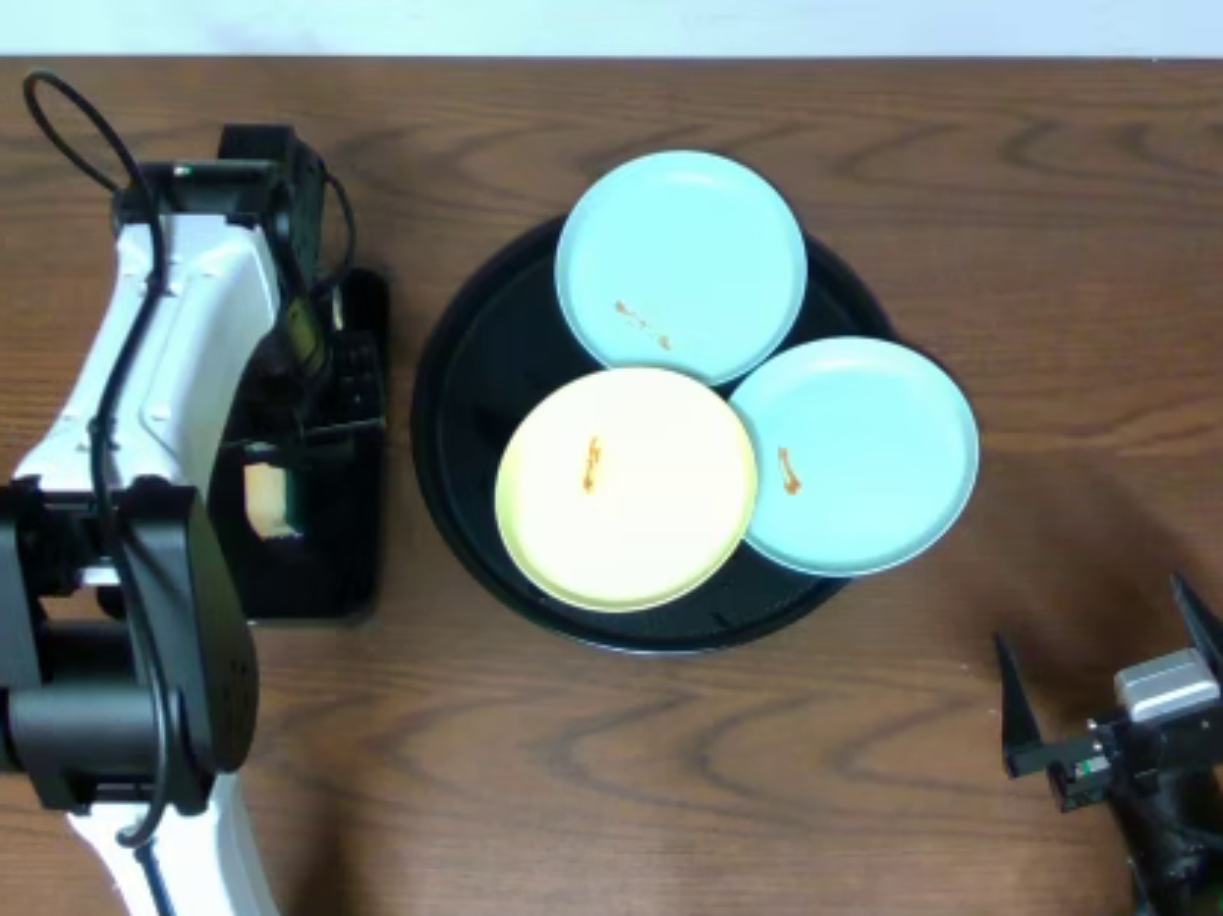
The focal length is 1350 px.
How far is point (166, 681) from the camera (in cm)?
50.4
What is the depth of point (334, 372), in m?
0.79
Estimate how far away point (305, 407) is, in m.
0.78
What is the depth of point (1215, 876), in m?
0.63
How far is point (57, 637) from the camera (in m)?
0.53
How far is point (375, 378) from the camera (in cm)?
80.7
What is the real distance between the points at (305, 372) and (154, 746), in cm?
29.3
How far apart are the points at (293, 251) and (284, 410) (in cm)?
14.2
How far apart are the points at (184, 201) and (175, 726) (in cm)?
25.9
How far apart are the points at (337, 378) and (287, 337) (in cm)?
7.4
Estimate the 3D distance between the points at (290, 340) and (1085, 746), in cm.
47.0
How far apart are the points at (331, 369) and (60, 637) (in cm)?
29.1
